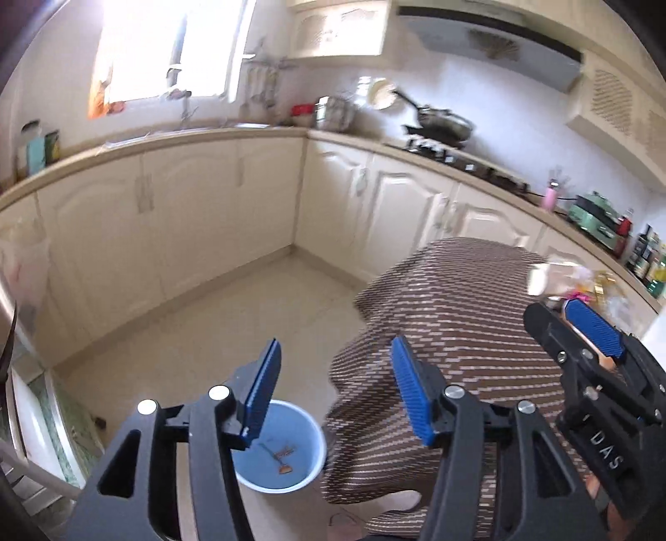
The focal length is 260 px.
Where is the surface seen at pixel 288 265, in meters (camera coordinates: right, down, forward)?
(-0.284, -0.076, 1.539)

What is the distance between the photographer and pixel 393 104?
1374mm

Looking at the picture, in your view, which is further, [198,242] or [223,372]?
[198,242]

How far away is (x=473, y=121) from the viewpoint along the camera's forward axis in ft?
3.724

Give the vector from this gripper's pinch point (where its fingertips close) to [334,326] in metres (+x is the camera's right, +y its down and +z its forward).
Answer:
(-0.003, 0.194, 1.064)

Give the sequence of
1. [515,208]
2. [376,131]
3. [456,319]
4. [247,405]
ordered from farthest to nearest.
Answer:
1. [376,131]
2. [515,208]
3. [456,319]
4. [247,405]

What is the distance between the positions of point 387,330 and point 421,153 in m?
1.096

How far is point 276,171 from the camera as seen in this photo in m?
1.197

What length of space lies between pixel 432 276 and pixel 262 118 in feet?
5.754

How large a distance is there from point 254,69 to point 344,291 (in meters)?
1.593

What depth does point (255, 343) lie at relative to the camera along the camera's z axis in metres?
1.030

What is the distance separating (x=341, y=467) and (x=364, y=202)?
3.604 feet

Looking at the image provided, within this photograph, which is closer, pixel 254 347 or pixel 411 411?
pixel 411 411

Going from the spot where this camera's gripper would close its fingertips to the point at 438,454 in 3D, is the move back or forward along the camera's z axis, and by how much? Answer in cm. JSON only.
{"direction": "forward", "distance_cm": 5.9}

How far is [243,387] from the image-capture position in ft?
0.258

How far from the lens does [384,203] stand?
44.73 inches

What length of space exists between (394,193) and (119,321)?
1.350m

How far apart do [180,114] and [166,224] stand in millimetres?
729

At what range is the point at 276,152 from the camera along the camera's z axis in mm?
1127

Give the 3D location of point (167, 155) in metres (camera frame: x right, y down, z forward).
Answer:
(-0.606, -0.446, 0.703)

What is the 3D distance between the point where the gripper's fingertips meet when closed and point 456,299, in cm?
21.4

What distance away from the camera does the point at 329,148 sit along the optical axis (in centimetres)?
118.7

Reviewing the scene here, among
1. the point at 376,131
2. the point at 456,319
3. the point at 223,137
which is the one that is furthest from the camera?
the point at 376,131

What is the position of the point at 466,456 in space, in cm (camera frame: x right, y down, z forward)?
(3.3, 4.4, 4.6)

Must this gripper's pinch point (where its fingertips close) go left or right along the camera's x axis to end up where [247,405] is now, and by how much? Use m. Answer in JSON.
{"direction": "left", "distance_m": 0.027}

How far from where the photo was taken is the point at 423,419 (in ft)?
0.224

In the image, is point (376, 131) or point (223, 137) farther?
point (376, 131)
